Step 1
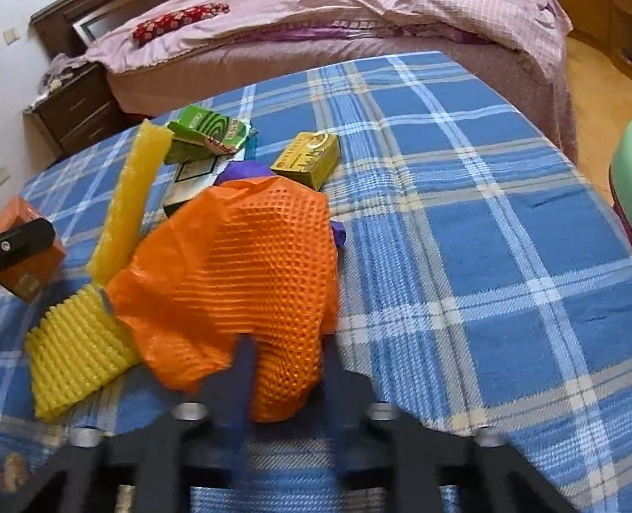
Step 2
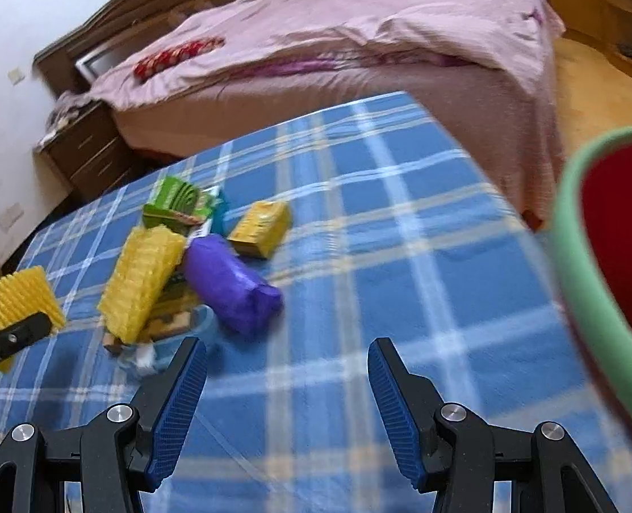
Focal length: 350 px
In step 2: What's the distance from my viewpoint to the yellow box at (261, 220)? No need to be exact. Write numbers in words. Nine inches
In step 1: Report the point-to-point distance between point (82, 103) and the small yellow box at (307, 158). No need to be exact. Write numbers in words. Sixty-nine inches
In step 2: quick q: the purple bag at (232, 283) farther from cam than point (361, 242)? Nope
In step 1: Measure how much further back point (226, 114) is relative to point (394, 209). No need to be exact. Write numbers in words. Five inches
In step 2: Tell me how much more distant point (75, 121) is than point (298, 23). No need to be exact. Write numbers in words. Nine inches
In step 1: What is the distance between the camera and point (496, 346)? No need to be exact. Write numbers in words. Five inches
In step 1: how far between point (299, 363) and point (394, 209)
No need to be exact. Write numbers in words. Four inches
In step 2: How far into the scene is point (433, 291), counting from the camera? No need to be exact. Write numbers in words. Seven inches
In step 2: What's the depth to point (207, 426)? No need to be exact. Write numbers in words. Six inches
